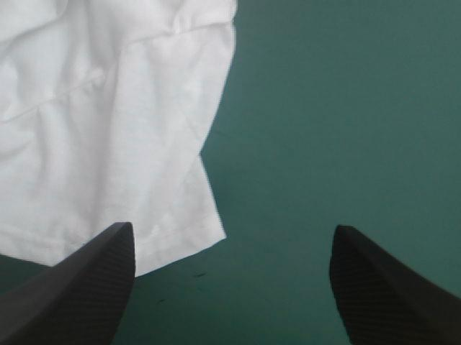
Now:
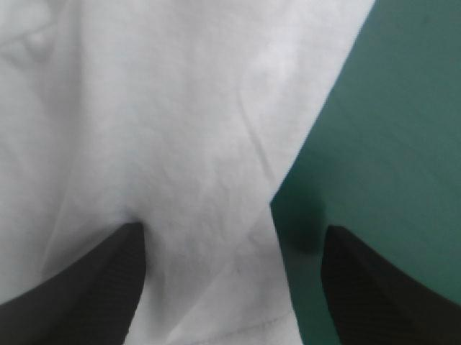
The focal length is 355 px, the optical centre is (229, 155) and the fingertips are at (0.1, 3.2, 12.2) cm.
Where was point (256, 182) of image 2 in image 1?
[191, 140]
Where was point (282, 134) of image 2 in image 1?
[202, 118]
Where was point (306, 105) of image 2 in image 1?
[211, 106]
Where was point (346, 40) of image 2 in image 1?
[221, 79]
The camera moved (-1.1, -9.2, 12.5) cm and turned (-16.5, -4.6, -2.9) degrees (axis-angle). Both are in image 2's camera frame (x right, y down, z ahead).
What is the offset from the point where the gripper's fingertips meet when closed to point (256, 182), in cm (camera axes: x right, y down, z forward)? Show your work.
Same point in image 1: (191, 140)
Lens distortion: small
Corrected for the turn = (191, 140) rotated by (16.5, 4.6, 2.9) degrees = (222, 32)
Parallax in y = 32 - 182 = -150 px
Pixels from centre = 32 - 155 = -123 px
Depth = (focal length * move down - pixels from centre * move ahead) / parallax = (355 * (-9.2) - (-123) * 12.5) / (-150) = (-3266 - (-1537.5)) / (-150) = -1728.5 / (-150) = 11.5 cm
Right of the camera = (x - centre x) * depth / focal length = (256 - 229) * 11.5 / 355 = 0.9 cm
Down from the camera = (y - centre y) * depth / focal length = (182 - 155) * 11.5 / 355 = 0.9 cm
From the fingertips = (right, down, depth) - fingertips = (0.9, 0.9, 11.5) - (0.1, 3.2, 12.2) = (0.8, -2.3, -0.7) cm
If I closed now, would that point be between the fingertips? no
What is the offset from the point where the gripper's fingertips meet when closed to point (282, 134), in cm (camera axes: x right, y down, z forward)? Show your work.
Same point in image 1: (202, 118)
Lens distortion: small
Corrected for the turn = (202, 118) rotated by (16.5, 4.6, 2.9) degrees = (235, 8)
Parallax in y = 8 - 134 = -126 px
Pixels from centre = 8 - 155 = -147 px
Depth = (focal length * move down - pixels from centre * move ahead) / parallax = (355 * (-9.2) - (-147) * 12.5) / (-126) = (-3266 - (-1837.5)) / (-126) = -1428.5 / (-126) = 11.3 cm
Right of the camera = (x - centre x) * depth / focal length = (282 - 229) * 11.3 / 355 = 1.7 cm
Down from the camera = (y - centre y) * depth / focal length = (134 - 155) * 11.3 / 355 = -0.7 cm
From the fingertips = (right, down, depth) - fingertips = (1.7, -0.7, 11.3) - (0.1, 3.2, 12.2) = (1.6, -3.9, -0.9) cm
If I closed now, would that point be between the fingertips? no
